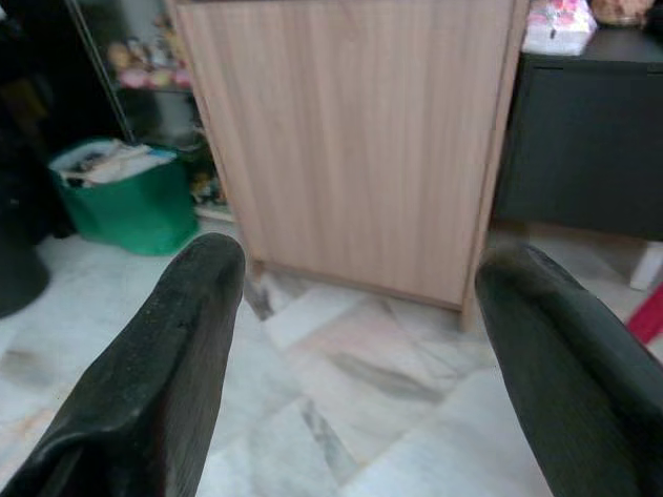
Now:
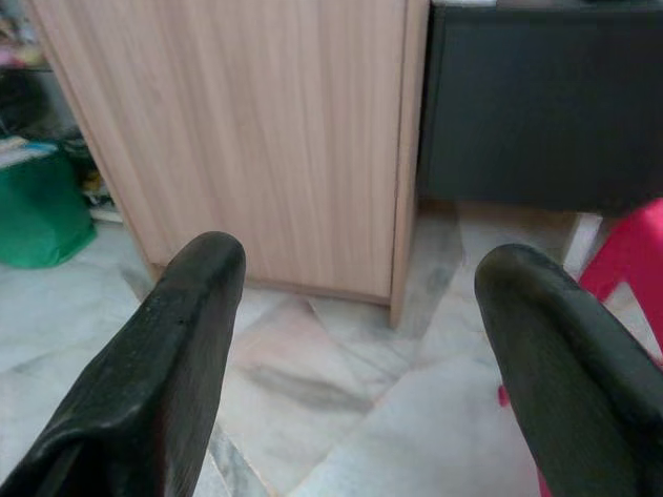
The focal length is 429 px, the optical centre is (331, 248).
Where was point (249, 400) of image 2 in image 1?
[336, 383]
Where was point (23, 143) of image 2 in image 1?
[148, 150]
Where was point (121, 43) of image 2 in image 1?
[256, 86]
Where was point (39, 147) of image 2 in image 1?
[161, 154]
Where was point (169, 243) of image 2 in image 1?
[270, 243]
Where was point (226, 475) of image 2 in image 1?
[319, 441]
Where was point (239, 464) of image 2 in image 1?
[329, 434]
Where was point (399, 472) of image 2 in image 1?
[465, 455]
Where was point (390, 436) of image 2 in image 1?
[458, 424]
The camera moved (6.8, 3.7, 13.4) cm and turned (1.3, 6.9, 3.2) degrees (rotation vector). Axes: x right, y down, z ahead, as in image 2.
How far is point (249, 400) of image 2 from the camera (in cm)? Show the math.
Match in image 1: (336, 383)
Lens distortion: small
With the camera's turn undone = (336, 383) rotated by (-1.3, -6.9, -3.2) degrees = (292, 395)
Parallax in x = 292 - 249 = 43 px
Pixels from centre = 292 - 331 = -39 px
Depth = (focal length × move right - pixels from centre × move ahead) / parallax = (429 × 6.8 - (-39) × 13.4) / 43 = (2917.2 - (-522.6)) / 43 = 3439.8 / 43 = 80.0 cm
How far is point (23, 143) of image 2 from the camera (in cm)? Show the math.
Match in image 1: (148, 150)
Lens distortion: small
With the camera's turn undone = (148, 150) rotated by (-1.3, -6.9, -3.2) degrees = (79, 167)
Parallax in x = 79 - 23 = 56 px
Pixels from centre = 79 - 331 = -252 px
Depth = (focal length × move right - pixels from centre × move ahead) / parallax = (429 × 6.8 - (-252) × 13.4) / 56 = (2917.2 - (-3376.8)) / 56 = 6294 / 56 = 112.4 cm
